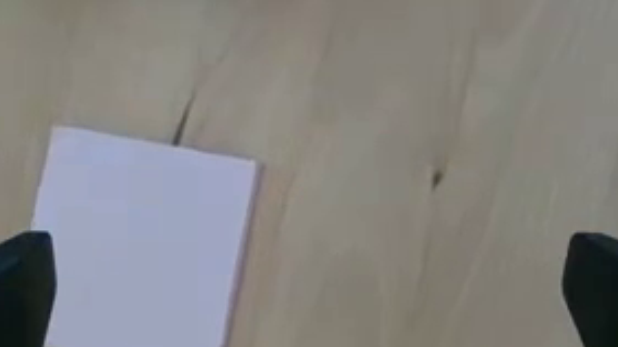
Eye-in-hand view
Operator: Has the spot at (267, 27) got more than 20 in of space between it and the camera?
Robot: Nope
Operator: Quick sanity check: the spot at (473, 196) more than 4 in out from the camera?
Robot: Yep
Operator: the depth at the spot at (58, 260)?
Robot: 9.7 in
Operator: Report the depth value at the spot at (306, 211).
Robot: 9.4 in
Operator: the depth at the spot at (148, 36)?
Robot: 9.9 in
